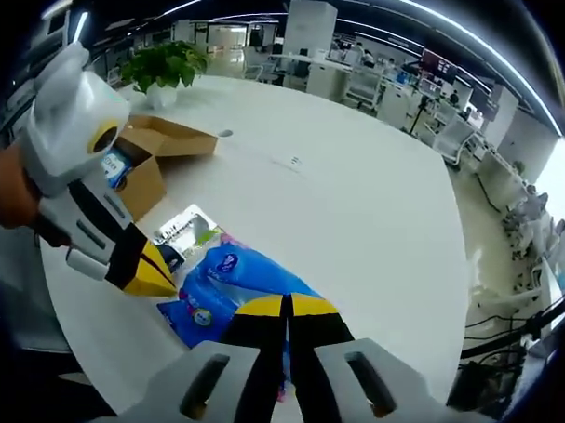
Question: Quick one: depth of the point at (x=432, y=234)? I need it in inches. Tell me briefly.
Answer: The point at (x=432, y=234) sits 13.3in from the camera.

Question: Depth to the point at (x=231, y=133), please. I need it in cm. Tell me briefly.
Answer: Relative to the camera, the point at (x=231, y=133) sits at a depth of 49.4cm.

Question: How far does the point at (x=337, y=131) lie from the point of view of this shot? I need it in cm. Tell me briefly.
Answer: The point at (x=337, y=131) appears at a camera distance of 57.9cm.

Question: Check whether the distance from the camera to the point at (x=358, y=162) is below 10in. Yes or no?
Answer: No

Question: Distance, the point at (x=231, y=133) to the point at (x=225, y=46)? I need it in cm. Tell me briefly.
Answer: Straight-line distance, the point at (x=231, y=133) to the point at (x=225, y=46): 590.0cm.

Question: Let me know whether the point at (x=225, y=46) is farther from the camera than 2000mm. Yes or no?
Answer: Yes

